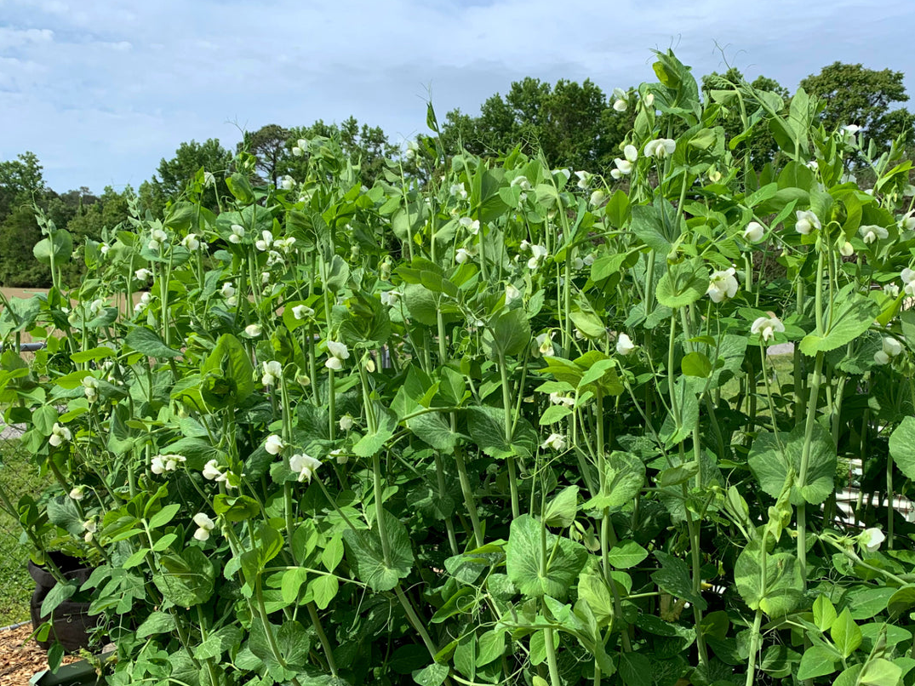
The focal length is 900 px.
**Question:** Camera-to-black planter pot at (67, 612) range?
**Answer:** 225 centimeters

